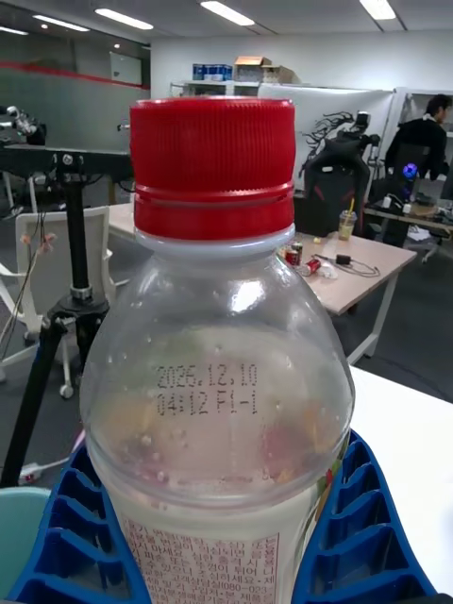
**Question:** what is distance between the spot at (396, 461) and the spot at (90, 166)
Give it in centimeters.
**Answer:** Close to 74.9 cm.

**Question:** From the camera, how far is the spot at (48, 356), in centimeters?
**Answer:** Maybe 78.5 cm.

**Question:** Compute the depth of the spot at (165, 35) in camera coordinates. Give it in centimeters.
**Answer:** The depth is 722.7 cm.

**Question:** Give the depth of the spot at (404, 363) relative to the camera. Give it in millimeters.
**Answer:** 2431 mm from the camera.

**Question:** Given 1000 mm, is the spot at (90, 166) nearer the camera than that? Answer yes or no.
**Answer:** Yes

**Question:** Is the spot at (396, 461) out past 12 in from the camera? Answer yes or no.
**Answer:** Yes

